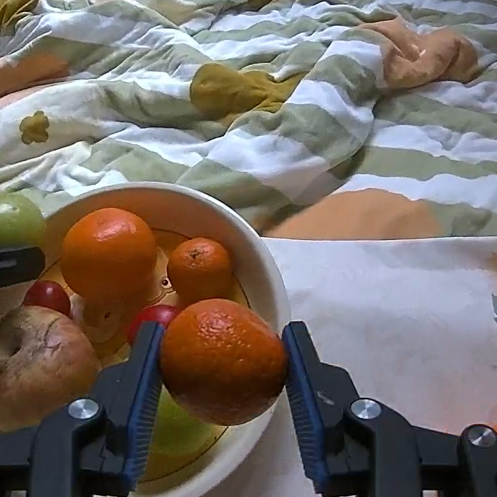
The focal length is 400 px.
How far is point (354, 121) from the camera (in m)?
0.518
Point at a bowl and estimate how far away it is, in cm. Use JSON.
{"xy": [266, 272], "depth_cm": 20.2}
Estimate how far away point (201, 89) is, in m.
0.591
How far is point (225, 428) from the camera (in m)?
0.184
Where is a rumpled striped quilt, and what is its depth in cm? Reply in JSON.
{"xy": [220, 84], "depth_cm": 58.4}
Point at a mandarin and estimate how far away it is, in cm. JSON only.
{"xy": [224, 362], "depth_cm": 9.5}
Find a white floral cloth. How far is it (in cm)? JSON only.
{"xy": [447, 310], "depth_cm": 20.3}
